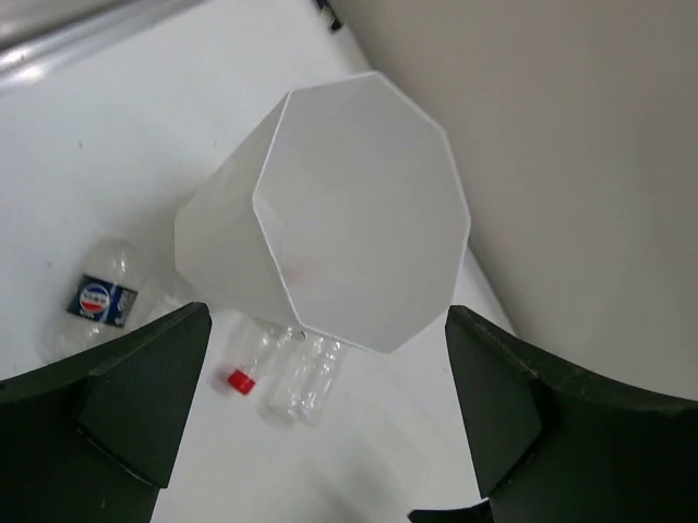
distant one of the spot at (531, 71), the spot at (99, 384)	the spot at (531, 71)
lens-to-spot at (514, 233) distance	797 millimetres
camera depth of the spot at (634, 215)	632 millimetres
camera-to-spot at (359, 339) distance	332 millimetres
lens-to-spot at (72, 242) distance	453 millimetres
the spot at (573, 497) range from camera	71 millimetres
